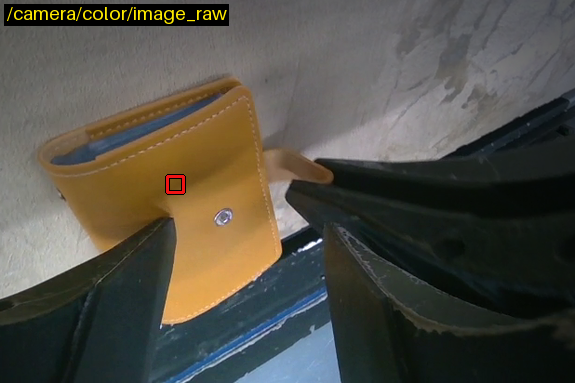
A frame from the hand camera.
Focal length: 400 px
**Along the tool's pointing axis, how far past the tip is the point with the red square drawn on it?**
0.9 centimeters

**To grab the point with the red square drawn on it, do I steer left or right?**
Left

